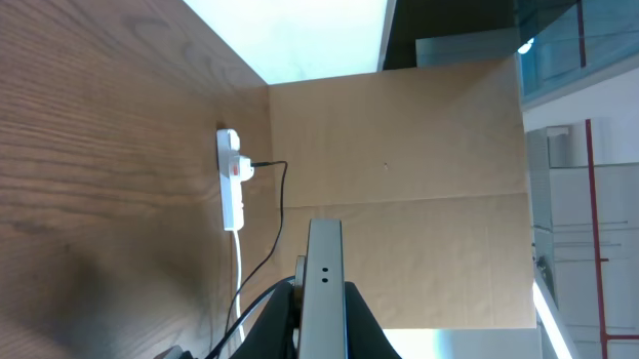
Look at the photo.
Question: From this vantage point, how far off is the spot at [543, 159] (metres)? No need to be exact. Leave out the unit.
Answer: 2.9

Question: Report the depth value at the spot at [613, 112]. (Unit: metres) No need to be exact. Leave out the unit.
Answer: 2.3

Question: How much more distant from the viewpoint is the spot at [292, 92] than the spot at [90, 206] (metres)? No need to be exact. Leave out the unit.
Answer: 0.7

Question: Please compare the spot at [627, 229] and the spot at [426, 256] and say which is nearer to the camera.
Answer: spot at [426, 256]

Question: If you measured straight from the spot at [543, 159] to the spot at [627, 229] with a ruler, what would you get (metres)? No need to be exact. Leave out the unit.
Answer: 0.8

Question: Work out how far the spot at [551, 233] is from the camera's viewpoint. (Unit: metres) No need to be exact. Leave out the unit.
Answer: 2.8

